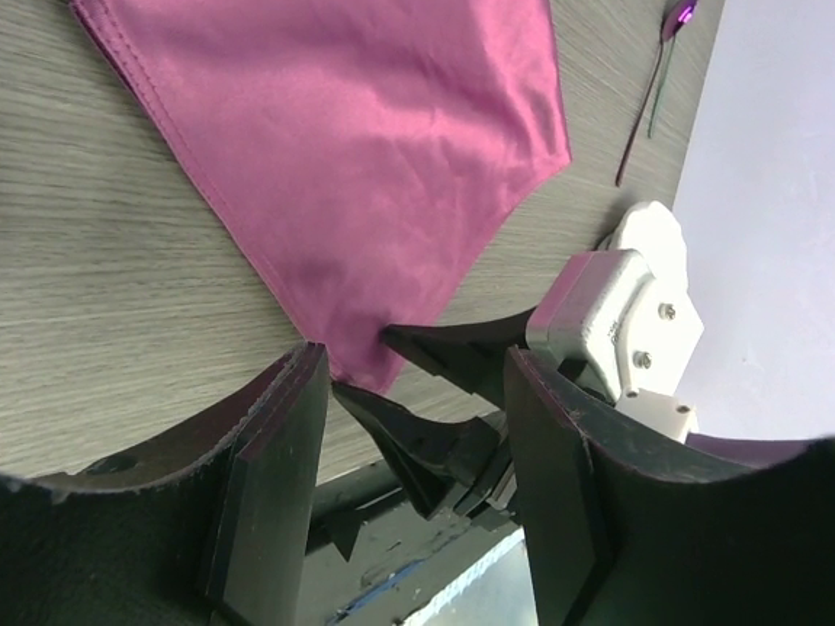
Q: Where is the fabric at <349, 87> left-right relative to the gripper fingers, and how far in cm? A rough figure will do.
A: left by 3
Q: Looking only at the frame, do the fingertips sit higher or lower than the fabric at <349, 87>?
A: lower
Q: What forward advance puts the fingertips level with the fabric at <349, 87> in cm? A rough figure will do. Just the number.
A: 15
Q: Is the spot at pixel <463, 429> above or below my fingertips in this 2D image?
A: below
